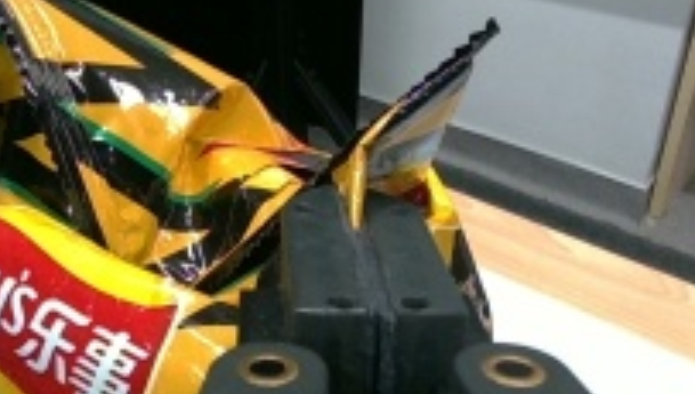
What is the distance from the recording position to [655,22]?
4.558 feet

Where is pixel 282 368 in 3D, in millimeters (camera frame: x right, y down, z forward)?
(-6, 16, 71)

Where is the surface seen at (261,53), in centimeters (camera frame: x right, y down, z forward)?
(-18.6, -30.8, 158.8)

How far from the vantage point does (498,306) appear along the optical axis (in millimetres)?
484

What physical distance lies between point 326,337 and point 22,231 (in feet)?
0.214

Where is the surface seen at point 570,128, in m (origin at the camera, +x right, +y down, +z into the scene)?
(0.456, -0.142, 1.589)

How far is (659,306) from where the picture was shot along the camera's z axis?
0.506 meters

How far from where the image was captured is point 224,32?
1.560 meters

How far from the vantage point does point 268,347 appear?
7.4 centimetres

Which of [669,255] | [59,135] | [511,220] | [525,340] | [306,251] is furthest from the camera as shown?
[669,255]

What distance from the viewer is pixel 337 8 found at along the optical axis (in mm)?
1555

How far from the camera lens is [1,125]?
0.141 m

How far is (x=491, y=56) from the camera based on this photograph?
1.608 m

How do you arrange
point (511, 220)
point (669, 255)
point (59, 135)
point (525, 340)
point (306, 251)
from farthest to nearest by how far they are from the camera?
point (669, 255)
point (511, 220)
point (525, 340)
point (59, 135)
point (306, 251)

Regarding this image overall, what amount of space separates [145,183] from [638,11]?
4.647 feet

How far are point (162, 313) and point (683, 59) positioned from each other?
146.8 cm

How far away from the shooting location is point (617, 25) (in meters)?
1.431

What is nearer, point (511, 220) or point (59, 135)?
point (59, 135)

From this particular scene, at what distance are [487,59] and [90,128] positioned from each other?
154.2 cm

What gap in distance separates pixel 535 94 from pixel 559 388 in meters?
1.584

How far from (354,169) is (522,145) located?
1.605 meters

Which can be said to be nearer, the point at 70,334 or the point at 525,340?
the point at 70,334
